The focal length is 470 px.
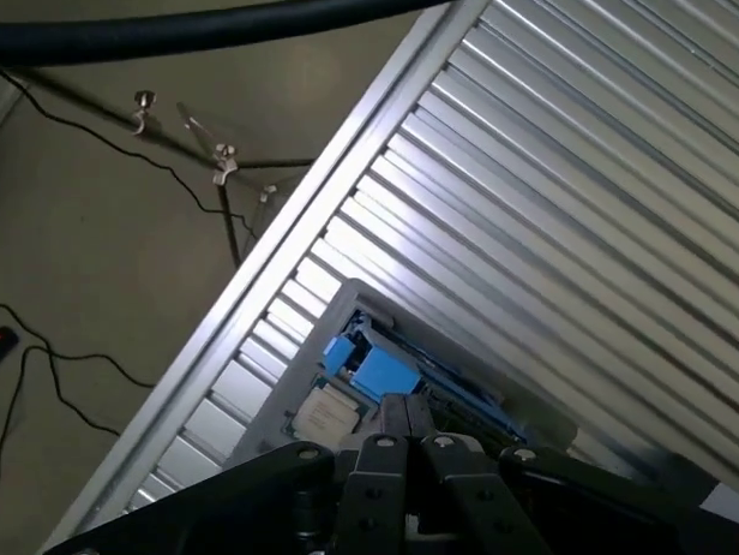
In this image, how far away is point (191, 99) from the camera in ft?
4.157

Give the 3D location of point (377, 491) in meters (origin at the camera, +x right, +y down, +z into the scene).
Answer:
(0.001, 0.039, 0.086)

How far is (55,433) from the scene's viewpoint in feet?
4.183

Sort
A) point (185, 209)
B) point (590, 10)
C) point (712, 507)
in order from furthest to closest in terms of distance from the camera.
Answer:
1. point (185, 209)
2. point (590, 10)
3. point (712, 507)

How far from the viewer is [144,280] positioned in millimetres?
1256

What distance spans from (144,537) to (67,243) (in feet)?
4.736

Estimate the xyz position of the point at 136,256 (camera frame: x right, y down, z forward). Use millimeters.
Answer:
(-627, -56, 1261)

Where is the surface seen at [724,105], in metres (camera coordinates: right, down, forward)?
(0.270, -0.131, 0.357)

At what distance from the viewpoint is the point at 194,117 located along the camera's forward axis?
1266mm

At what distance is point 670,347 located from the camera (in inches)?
14.49

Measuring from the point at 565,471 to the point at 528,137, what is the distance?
0.317 meters

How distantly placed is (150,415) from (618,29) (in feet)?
1.572

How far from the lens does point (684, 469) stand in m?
0.348

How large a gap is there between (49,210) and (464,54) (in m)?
1.319

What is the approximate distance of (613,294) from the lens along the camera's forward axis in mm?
368

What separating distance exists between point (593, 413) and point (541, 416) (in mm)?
42

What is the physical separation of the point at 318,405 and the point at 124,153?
1.181 m

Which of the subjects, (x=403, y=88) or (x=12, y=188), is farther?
(x=12, y=188)

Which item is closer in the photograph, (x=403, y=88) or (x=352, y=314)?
(x=352, y=314)

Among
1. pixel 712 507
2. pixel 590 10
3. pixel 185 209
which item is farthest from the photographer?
pixel 185 209

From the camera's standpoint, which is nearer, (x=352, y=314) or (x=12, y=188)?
(x=352, y=314)

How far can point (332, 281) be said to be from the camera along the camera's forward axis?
0.375 m

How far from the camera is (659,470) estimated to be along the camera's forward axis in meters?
0.371
